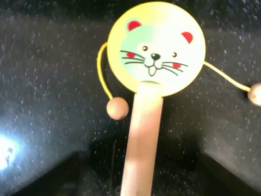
**Question:** From this vantage point, how far off is the rattle drum located at (155, 50)? Give it in centimeters. Digits only.
**Answer:** 8.6

**Question:** Check whether the distance from the camera to the spot at pixel (69, 137) exceeds 6 centimetres. (Y/N)
**Answer:** Y

**Question:** What is the depth value of the spot at pixel (129, 61)? Give it in centimeters. Digits only.
**Answer:** 8.9

